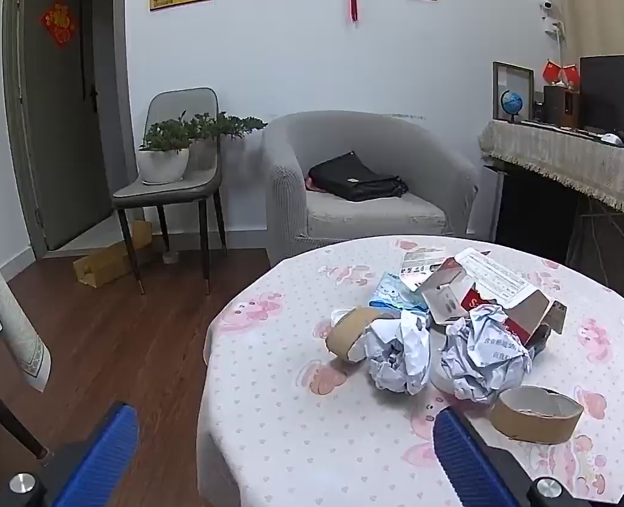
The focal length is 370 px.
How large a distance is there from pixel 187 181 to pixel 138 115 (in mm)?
585

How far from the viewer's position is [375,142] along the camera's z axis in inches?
60.49

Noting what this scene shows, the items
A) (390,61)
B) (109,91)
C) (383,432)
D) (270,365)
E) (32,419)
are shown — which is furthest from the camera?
(109,91)

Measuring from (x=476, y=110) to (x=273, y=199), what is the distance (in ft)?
3.854

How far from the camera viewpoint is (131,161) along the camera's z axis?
1.712m

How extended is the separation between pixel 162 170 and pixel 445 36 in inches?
55.42

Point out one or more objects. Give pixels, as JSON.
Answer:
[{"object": "flattened cardboard tape ring", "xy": [534, 413]}]

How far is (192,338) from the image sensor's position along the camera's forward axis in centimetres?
115.2

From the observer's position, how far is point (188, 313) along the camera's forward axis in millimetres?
1295

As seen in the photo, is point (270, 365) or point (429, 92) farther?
point (429, 92)

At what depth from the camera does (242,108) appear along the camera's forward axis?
63.59 inches

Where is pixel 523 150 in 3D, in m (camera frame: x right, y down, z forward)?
(0.873, -0.447, 1.319)

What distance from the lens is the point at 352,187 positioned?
4.247 ft

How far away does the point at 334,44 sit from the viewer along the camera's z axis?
4.927 feet

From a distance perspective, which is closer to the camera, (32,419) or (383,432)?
(383,432)

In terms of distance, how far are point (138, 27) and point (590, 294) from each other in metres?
1.964

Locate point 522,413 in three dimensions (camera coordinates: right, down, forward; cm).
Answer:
(12.9, 9.0, 18.3)

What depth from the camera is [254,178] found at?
5.700 ft
